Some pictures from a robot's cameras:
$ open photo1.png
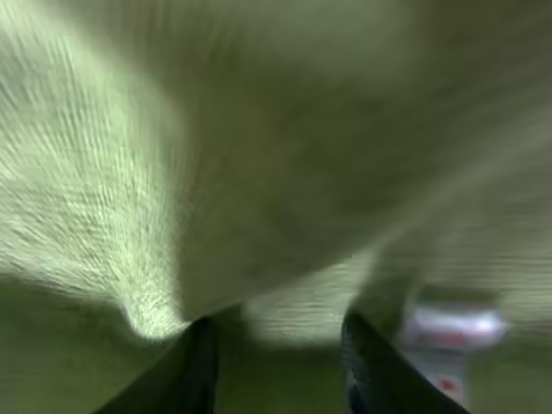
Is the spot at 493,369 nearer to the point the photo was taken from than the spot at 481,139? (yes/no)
no
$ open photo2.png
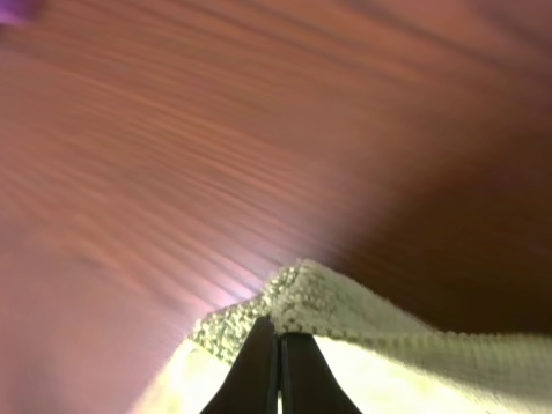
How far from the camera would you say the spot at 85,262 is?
Seen from the camera, the spot at 85,262 lies at a depth of 29.7 centimeters.
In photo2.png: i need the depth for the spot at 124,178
Looking through the camera, the spot at 124,178 is about 28.1 centimeters away.
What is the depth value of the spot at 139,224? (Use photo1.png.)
The scene depth at the spot at 139,224 is 8.4 centimeters.
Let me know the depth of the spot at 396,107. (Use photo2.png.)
The distance from the camera to the spot at 396,107 is 21.0 centimeters.
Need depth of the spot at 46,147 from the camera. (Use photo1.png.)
The spot at 46,147 sits 7.4 centimeters from the camera.
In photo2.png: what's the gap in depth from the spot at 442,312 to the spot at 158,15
The extra depth of the spot at 158,15 over the spot at 442,312 is 6.5 centimeters.
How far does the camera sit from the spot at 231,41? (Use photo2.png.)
Seen from the camera, the spot at 231,41 lies at a depth of 24.7 centimeters.
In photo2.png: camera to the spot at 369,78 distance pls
The distance between the camera and the spot at 369,78 comes out to 21.5 centimeters.
